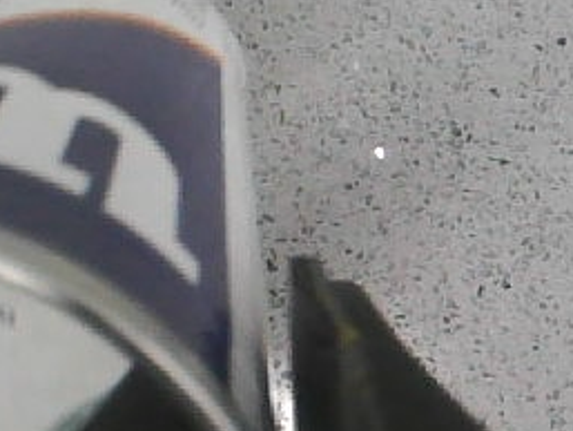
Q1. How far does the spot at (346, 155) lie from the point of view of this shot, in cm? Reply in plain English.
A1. 32 cm from the camera.

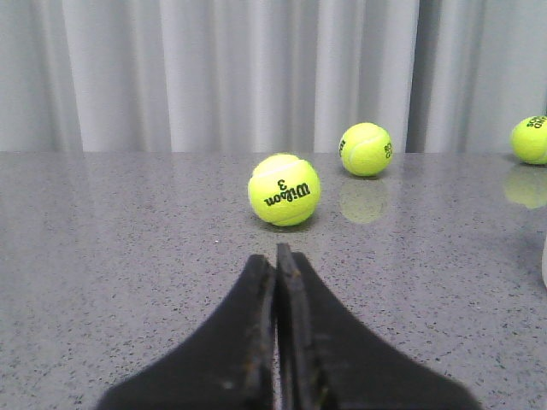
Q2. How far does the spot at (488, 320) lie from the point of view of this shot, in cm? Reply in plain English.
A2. 26 cm from the camera.

